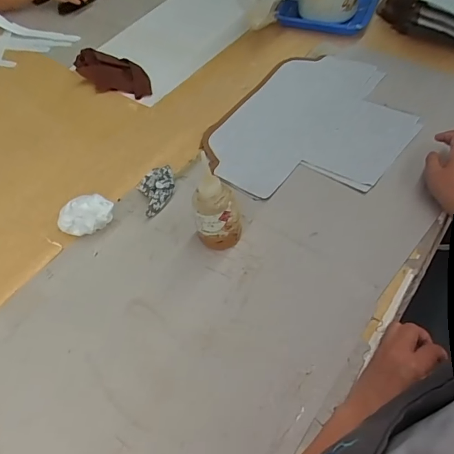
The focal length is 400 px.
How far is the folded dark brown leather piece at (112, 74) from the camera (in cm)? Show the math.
Opposite edges: (73, 63), (151, 87)
Actual size ~ 18.1 cm
Apparent size = sqrt((151 - 73)**2 + (87 - 63)**2) = 82 px
Depth = focal length * actual size / apparent size = 400 * 18.1 / 82 = 88.3 cm
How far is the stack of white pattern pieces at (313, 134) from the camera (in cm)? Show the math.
Opposite edges: (216, 128), (421, 128)
Actual size ~ 37.1 cm
Apparent size = 421 - 216 = 205 px
Depth = focal length * actual size / apparent size = 400 * 37.1 / 205 = 72.4 cm
